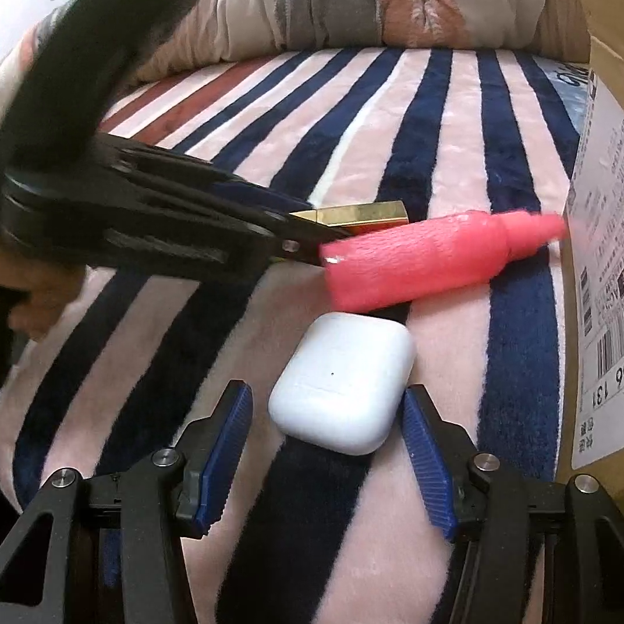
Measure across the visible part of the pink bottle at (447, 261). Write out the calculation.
Real size ~ 3.0 cm
Edges: (437, 217), (454, 288)
Size in pixels = sqrt((454 - 437)**2 + (288 - 217)**2) = 73 px
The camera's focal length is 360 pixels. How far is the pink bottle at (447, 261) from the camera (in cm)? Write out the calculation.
Distance = focal length * real size / size in pixels = 360 * 3.0 / 73 = 14.8 cm
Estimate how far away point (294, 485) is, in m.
0.109
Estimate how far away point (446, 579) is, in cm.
8.1
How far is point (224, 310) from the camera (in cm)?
16.5
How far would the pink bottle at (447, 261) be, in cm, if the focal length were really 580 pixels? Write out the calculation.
Distance = focal length * real size / size in pixels = 580 * 3.0 / 73 = 23.8 cm
